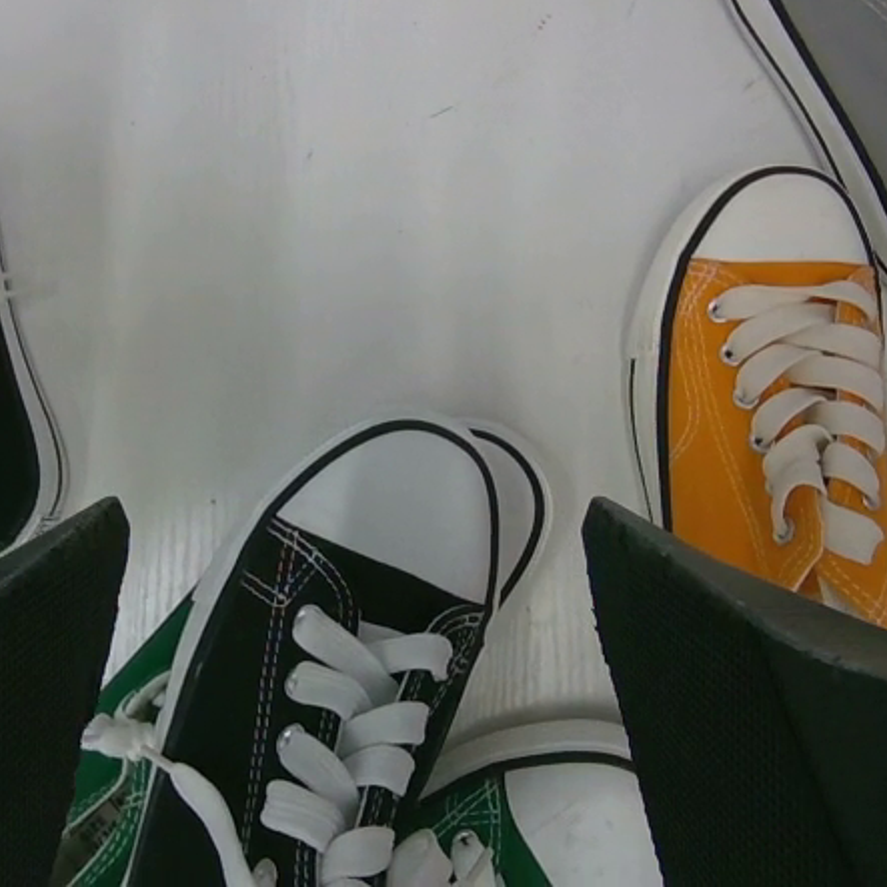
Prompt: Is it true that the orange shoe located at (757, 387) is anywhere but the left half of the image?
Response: yes

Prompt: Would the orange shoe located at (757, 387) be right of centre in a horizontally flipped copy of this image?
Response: no

